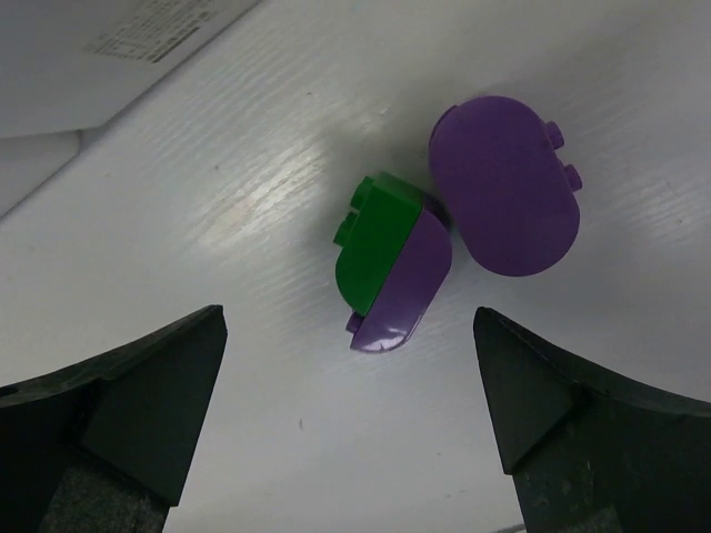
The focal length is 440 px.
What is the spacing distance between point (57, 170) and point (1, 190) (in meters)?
0.023

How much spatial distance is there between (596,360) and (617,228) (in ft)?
0.203

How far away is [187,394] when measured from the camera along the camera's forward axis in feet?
0.391

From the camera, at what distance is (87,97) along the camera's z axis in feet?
0.500

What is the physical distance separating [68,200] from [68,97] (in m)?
0.079

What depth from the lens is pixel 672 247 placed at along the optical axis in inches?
6.87

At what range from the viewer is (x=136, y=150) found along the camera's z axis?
193mm

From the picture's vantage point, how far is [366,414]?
8.80 inches

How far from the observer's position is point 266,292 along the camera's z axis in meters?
0.208

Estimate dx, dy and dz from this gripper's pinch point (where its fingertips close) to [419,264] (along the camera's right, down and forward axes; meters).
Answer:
(0.026, -0.019, 0.010)

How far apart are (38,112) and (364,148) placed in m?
0.114

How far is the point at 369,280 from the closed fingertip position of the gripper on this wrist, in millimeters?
21

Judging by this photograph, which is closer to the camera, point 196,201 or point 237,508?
point 196,201

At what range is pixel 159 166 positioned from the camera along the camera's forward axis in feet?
0.636

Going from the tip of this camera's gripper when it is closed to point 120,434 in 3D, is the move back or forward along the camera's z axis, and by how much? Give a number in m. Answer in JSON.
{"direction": "back", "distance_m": 0.062}

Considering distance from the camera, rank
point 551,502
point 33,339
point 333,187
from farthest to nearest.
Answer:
point 33,339, point 333,187, point 551,502

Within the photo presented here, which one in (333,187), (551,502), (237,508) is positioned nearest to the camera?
(551,502)

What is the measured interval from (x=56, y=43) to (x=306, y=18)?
8.6 cm

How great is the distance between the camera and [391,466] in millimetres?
233

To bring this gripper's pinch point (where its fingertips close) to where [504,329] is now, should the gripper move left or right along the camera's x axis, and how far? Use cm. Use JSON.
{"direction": "right", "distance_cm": 4.4}

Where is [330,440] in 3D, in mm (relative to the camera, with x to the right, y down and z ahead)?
(-19, 95, 232)

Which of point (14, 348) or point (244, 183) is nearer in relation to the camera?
point (244, 183)

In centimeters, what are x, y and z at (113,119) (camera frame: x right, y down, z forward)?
(-11.0, -6.3, 18.8)

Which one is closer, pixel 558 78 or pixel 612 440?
pixel 612 440

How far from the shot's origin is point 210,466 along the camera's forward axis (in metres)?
0.252

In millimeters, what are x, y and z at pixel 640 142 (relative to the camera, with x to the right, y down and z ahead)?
(104, -46, 163)

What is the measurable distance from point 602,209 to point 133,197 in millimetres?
205
